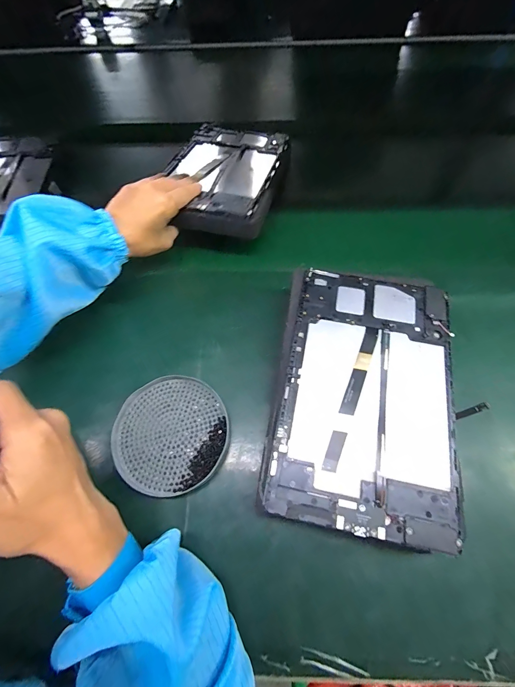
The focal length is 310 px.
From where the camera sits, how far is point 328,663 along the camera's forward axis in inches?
9.63

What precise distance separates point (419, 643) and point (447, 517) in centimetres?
10.8

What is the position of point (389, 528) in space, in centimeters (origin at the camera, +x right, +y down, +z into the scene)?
(10.2, 14.3, 23.7)

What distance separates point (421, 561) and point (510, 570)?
75 millimetres

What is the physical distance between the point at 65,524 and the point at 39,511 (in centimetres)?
1.9

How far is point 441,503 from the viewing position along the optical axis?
24.3 cm

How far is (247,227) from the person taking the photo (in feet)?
1.224

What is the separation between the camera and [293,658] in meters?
0.249

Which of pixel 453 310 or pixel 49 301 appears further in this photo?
pixel 453 310

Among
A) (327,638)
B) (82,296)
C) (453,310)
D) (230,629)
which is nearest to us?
(230,629)

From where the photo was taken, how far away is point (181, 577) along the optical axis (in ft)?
0.801

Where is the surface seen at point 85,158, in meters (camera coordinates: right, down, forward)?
(-0.295, -0.318, 0.527)

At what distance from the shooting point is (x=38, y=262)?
0.281 metres

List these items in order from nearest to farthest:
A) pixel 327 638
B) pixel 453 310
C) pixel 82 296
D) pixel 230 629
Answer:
pixel 230 629 < pixel 327 638 < pixel 82 296 < pixel 453 310

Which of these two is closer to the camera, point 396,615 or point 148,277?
point 396,615

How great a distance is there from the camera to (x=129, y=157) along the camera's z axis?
545 millimetres

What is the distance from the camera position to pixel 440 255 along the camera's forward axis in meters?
0.403

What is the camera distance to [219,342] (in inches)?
14.11

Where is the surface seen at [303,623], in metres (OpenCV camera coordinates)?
(0.039, 0.236, 0.259)

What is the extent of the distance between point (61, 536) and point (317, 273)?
0.308 metres

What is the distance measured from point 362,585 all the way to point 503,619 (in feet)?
0.370

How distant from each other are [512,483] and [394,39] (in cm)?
92.2

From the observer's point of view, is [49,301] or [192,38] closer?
[49,301]
